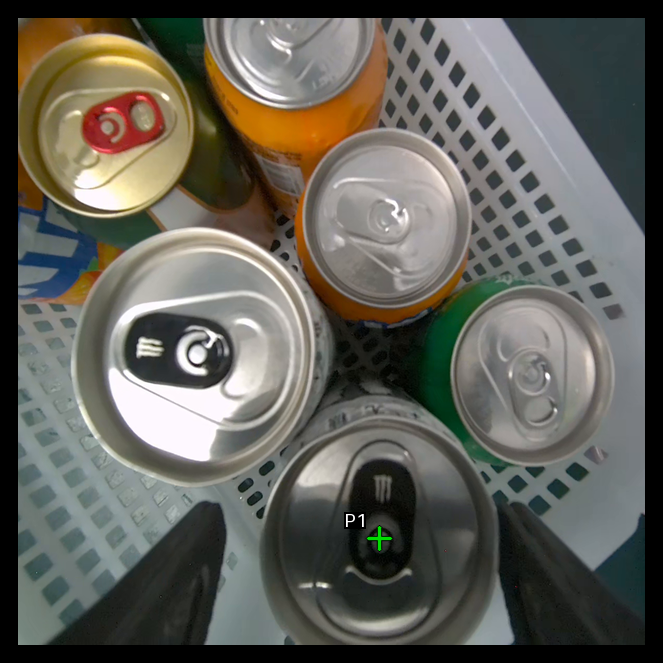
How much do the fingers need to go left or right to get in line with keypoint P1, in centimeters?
right 0.6
